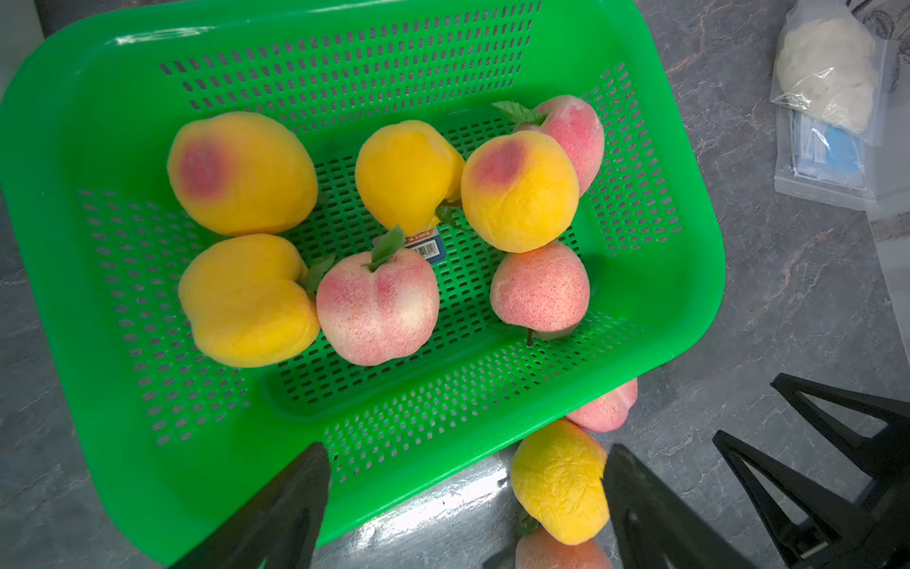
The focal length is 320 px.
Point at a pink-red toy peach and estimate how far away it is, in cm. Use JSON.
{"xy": [541, 287], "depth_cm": 21.7}
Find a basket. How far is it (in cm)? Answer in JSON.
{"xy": [191, 429], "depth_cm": 17.1}
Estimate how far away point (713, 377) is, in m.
0.33
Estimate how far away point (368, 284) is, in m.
0.19
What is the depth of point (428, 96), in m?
0.26
